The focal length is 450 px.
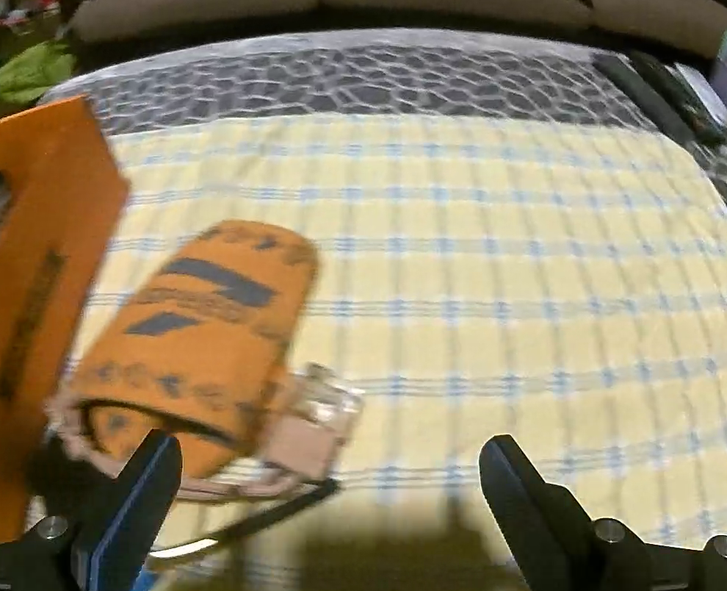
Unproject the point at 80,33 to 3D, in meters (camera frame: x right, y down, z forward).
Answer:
(-0.679, -0.659, 0.813)

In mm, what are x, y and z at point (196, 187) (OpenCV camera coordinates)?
(-121, -80, 308)

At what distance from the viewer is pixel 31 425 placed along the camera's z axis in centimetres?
18.7

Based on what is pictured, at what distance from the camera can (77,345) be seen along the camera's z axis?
0.769 feet

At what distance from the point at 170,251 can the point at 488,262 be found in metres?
0.20

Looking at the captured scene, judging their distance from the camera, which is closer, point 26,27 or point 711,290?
point 711,290

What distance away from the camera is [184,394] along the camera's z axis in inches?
6.82

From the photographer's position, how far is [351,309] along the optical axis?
0.816 ft

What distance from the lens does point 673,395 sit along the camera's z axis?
0.21m

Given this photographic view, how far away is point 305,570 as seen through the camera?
0.550 feet

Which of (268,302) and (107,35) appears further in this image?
(107,35)

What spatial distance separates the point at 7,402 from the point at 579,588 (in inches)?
9.44

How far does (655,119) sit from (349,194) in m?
0.34

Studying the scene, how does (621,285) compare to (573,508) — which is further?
(621,285)

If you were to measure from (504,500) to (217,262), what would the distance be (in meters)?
0.18

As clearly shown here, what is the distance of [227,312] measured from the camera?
0.21 metres

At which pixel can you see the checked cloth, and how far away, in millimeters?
(489,237), 278 millimeters

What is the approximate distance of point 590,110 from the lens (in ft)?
1.24
